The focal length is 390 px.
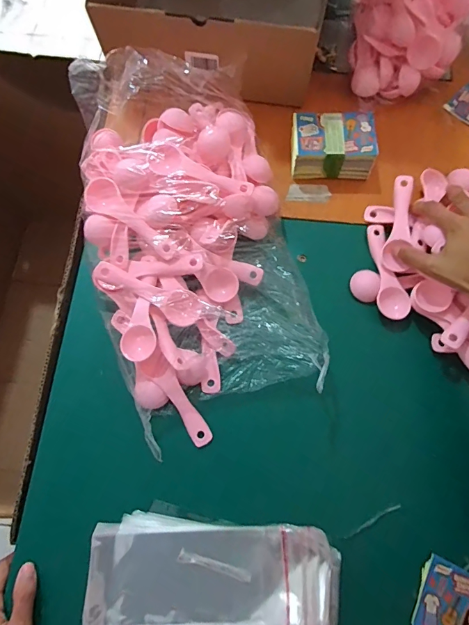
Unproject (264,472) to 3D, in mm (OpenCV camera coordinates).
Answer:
(29, 155, 375)

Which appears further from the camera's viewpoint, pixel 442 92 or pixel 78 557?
pixel 442 92

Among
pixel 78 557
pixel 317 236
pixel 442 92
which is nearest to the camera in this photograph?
pixel 78 557

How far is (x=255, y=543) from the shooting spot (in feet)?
1.13

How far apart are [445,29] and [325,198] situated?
0.23 metres

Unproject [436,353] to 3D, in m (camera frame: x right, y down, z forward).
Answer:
(0.215, 0.044, 0.411)

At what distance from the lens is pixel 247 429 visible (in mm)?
388

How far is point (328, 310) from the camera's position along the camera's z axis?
0.42 meters

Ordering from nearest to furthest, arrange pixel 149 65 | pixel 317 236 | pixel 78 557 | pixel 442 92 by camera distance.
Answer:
pixel 78 557
pixel 149 65
pixel 317 236
pixel 442 92

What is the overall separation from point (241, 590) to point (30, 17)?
214.8 cm

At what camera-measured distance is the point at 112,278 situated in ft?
1.29

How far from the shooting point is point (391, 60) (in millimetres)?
482

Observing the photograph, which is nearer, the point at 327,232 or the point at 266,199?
the point at 266,199

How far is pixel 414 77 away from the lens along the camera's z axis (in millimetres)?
478

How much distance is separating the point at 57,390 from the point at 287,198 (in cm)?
33.7

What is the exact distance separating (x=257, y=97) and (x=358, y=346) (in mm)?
328

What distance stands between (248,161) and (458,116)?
29.2 cm

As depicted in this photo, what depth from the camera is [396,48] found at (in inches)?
18.33

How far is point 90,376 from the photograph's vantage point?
0.41 metres

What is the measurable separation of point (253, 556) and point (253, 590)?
25mm

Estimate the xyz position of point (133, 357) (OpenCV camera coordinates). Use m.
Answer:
(-0.098, 0.044, 0.375)

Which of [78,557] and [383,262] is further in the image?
[383,262]

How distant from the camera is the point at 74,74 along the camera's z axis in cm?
42.1
